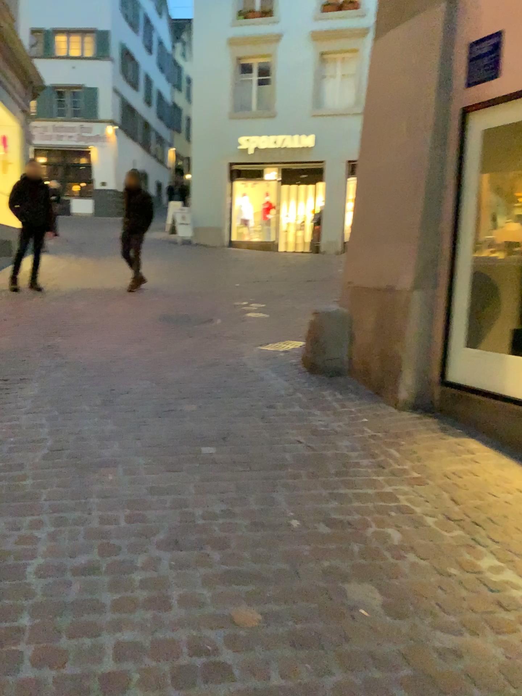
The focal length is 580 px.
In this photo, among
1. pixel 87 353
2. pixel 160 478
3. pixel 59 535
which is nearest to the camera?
pixel 59 535

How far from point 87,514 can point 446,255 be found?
2803mm

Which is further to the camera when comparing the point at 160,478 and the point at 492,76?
the point at 492,76

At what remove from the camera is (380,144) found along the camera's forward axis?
4.28 metres

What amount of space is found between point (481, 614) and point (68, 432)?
84.5 inches

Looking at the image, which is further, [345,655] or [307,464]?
[307,464]

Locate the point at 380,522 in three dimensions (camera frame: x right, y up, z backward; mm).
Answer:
(517, -778, -2467)

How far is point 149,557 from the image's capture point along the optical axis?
6.76ft

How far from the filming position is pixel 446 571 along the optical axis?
2.17 m

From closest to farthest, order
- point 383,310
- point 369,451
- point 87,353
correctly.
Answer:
point 369,451
point 383,310
point 87,353

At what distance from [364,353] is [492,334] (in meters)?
0.91

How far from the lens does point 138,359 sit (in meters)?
4.50

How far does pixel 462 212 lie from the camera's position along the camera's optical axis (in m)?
3.83

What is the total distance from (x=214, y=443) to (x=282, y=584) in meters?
1.20

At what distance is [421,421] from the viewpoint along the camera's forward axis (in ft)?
12.3

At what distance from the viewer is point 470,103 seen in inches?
143

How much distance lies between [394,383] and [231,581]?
7.77ft

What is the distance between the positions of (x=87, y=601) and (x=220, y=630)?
1.42 ft

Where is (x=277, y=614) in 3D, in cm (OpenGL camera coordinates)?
(6, -87, -183)

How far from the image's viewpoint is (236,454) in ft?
9.81

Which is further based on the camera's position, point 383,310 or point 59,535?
point 383,310

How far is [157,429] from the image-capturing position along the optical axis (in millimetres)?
3199

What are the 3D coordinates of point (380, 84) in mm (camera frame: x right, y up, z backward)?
(899, 1909, -4293)
